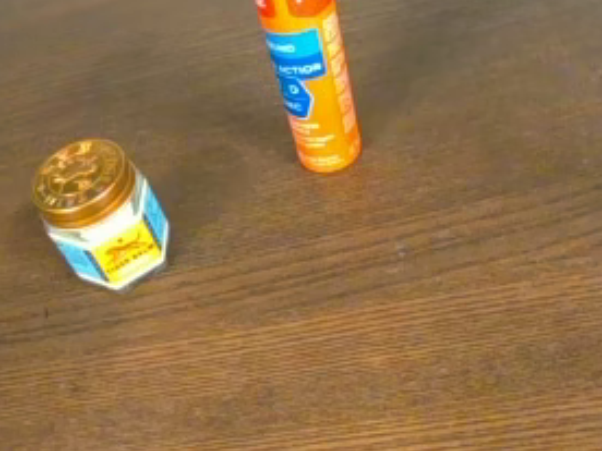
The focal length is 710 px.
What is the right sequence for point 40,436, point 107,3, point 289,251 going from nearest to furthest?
point 40,436 < point 289,251 < point 107,3

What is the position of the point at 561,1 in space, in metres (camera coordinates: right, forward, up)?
(0.124, 0.356, 0.107)

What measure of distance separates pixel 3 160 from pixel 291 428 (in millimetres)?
232

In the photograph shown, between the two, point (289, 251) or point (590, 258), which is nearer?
point (590, 258)

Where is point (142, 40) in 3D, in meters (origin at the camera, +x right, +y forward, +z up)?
(-0.094, 0.421, 0.108)

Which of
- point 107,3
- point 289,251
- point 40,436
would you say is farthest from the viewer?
point 107,3

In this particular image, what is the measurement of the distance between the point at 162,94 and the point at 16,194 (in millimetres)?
92

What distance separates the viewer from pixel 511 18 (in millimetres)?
356

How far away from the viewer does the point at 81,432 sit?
24.6cm

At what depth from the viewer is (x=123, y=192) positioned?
263mm

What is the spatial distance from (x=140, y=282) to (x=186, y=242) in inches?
1.01

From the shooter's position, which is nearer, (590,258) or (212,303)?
(590,258)

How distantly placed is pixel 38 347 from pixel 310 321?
0.112 metres

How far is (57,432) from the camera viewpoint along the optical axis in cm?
24.8

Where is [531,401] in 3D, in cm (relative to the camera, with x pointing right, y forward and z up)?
(7.1, 22.1, -5.5)

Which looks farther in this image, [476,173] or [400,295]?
[476,173]

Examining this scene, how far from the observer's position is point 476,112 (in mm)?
316

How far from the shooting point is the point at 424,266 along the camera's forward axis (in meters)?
0.265

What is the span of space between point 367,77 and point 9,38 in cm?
25.5

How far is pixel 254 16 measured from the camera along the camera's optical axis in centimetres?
40.9

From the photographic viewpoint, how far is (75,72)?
0.414m

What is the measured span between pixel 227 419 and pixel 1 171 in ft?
0.677

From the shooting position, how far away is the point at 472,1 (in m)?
0.373
